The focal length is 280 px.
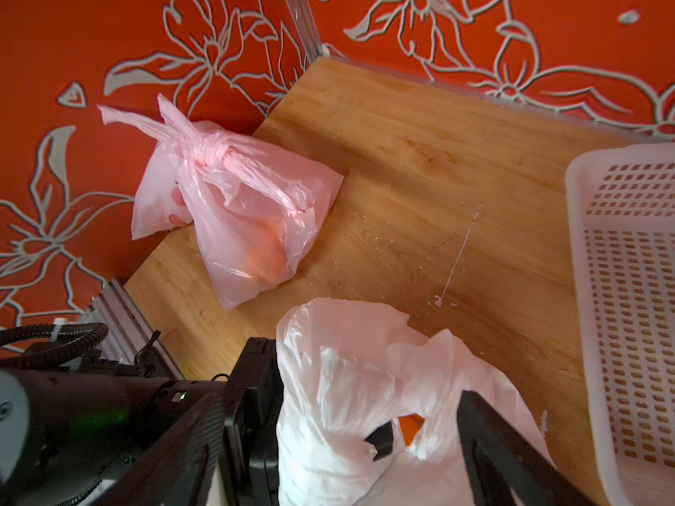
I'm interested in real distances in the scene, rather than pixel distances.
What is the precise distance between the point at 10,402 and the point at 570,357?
0.497m

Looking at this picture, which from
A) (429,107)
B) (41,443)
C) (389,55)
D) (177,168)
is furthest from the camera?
(389,55)

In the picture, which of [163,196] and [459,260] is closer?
[459,260]

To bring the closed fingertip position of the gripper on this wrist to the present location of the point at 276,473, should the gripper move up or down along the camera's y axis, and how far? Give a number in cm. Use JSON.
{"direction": "down", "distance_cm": 6.8}

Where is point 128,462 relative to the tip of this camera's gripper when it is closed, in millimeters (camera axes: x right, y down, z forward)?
(-129, 70, 80)

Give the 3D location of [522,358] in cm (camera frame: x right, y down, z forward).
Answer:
(24.0, 12.7, 36.6)

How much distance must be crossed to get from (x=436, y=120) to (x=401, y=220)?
0.708ft

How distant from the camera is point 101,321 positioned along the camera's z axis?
2.024ft

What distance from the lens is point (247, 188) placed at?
15.96 inches

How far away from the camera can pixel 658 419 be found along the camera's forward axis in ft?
1.008

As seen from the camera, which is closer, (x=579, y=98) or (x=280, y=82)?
(x=579, y=98)

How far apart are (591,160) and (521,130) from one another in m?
0.179

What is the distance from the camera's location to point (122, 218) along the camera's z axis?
0.620 meters

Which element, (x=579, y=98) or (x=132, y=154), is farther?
(x=132, y=154)

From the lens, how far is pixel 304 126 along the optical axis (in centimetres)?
65.9

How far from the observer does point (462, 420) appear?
9.5 centimetres

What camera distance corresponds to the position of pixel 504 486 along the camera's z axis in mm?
79

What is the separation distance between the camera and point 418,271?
1.471 feet

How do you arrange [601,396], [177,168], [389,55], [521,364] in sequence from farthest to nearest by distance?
[389,55], [177,168], [521,364], [601,396]

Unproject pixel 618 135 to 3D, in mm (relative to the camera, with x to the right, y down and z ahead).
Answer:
(454, -176, 444)

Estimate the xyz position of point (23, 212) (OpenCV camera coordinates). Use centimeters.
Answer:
(-54.3, -6.5, 49.7)

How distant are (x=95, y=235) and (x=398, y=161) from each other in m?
0.636

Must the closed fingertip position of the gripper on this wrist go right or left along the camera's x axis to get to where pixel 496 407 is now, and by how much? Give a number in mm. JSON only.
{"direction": "right", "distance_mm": 141}

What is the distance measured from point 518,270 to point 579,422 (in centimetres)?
17.9

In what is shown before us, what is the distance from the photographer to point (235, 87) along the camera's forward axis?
67.2 cm

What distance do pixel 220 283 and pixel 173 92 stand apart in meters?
0.397

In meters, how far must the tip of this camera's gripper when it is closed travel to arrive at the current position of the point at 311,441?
0.062
